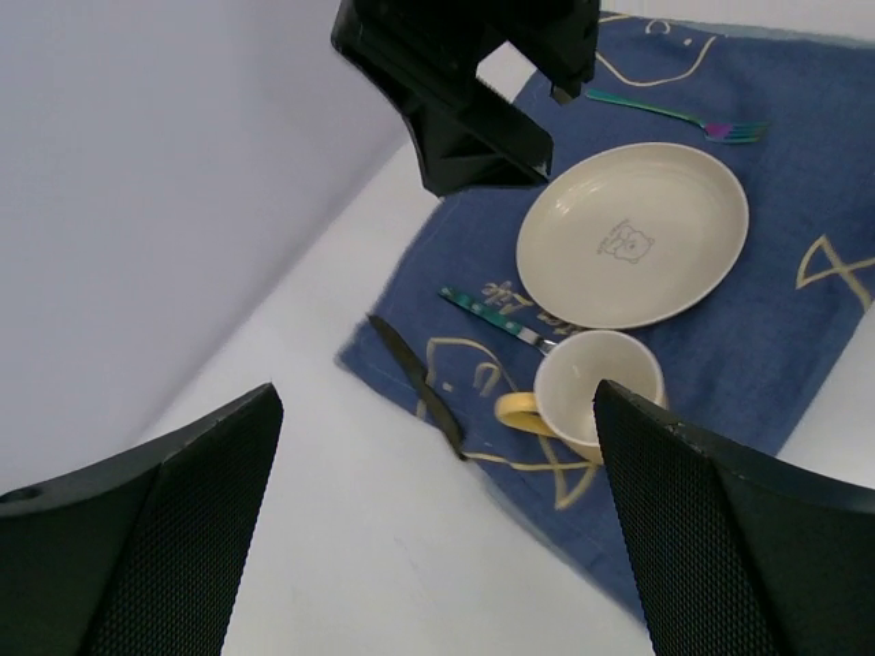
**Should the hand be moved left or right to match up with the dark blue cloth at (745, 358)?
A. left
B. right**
B

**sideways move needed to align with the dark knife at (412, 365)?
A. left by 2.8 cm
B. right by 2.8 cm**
A

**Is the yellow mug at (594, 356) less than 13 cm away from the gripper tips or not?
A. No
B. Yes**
A

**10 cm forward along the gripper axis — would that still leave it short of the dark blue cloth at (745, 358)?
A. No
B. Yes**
B

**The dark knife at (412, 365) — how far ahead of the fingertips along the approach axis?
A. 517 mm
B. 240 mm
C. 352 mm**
B

